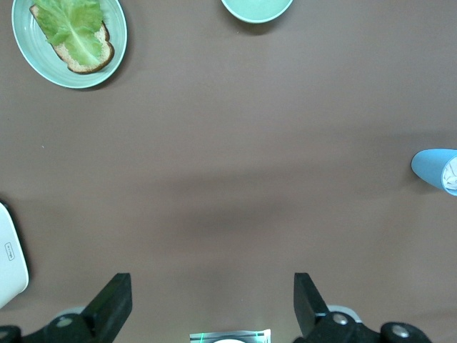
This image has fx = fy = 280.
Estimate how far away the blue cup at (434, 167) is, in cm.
53.8
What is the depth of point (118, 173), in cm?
56.6
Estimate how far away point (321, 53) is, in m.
0.511
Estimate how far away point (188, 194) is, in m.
0.577
